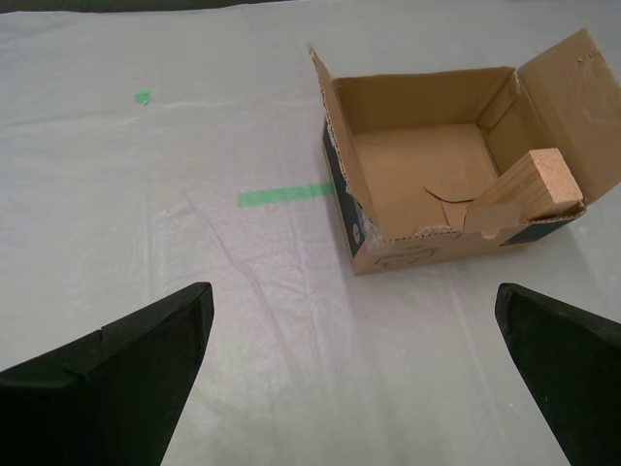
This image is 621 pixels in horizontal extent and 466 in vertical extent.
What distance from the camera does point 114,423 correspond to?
0.210ft

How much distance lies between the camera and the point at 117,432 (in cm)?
6.5

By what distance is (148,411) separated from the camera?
0.074 metres

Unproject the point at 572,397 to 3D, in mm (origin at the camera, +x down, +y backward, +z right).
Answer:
(33, -78, 52)

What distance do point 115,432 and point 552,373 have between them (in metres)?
0.089

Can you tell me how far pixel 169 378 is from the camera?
81 mm

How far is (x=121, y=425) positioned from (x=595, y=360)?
88 mm

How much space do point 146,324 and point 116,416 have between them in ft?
0.057

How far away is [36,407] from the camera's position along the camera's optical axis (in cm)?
4.8

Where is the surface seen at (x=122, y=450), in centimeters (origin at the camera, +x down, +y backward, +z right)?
(3.8, -6.7, -3.5)

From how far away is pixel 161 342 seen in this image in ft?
0.255

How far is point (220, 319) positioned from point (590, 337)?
300 millimetres

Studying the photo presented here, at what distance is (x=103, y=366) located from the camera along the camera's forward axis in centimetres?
6.1

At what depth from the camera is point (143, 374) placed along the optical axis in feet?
0.235

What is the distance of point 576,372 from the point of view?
0.077 metres

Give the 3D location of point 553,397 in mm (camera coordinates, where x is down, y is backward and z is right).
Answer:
(36, -84, 52)
